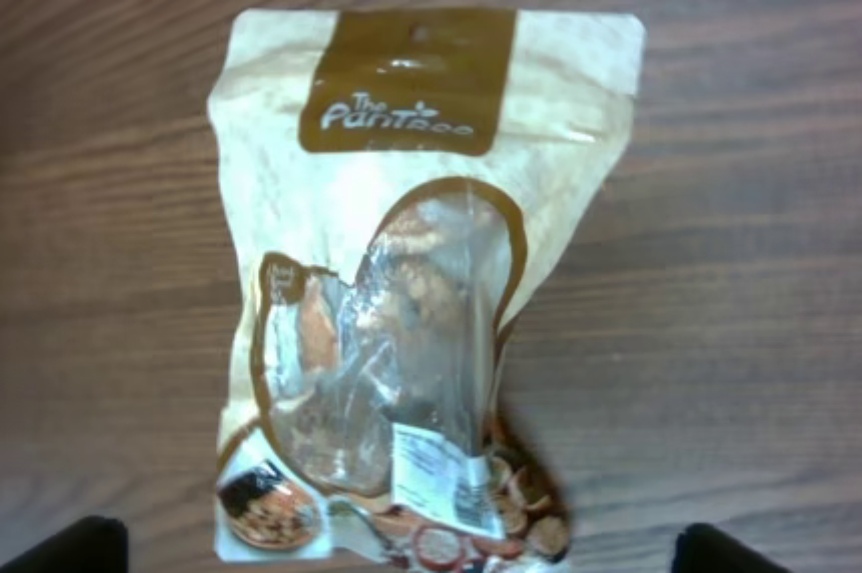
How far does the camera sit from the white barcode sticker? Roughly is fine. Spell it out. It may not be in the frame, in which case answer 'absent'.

Twenty-three centimetres

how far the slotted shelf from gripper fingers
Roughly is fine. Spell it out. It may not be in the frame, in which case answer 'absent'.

absent

